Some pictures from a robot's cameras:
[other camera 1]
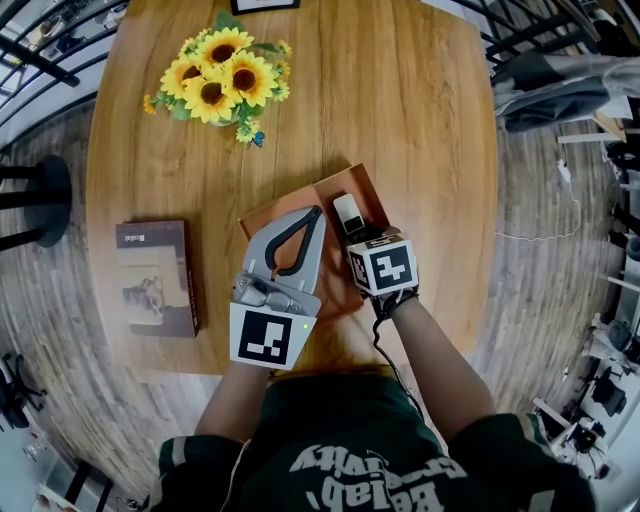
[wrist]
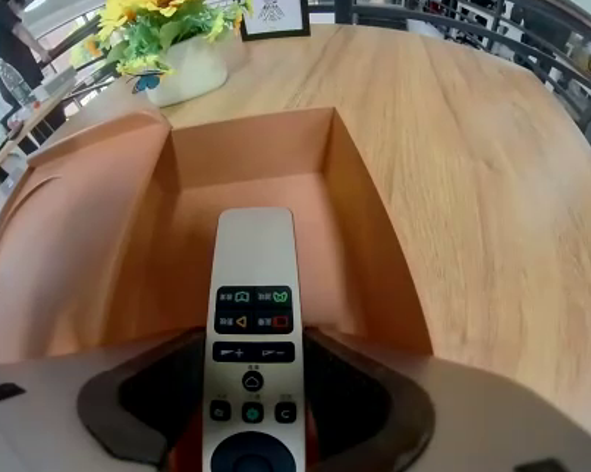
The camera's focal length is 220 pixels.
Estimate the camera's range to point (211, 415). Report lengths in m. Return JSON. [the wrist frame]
{"estimate_m": 0.073}
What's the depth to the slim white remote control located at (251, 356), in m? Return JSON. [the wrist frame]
{"estimate_m": 0.086}
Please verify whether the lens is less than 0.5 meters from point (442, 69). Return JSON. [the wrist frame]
{"estimate": true}
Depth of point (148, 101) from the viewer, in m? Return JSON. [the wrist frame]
{"estimate_m": 0.273}
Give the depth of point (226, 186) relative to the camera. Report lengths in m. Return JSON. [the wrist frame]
{"estimate_m": 0.159}
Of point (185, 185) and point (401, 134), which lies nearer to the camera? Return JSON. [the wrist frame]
{"estimate": "point (185, 185)"}
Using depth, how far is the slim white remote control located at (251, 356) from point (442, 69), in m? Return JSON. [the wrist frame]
{"estimate_m": 0.436}
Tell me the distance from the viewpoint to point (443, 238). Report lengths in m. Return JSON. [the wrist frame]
{"estimate_m": 0.141}
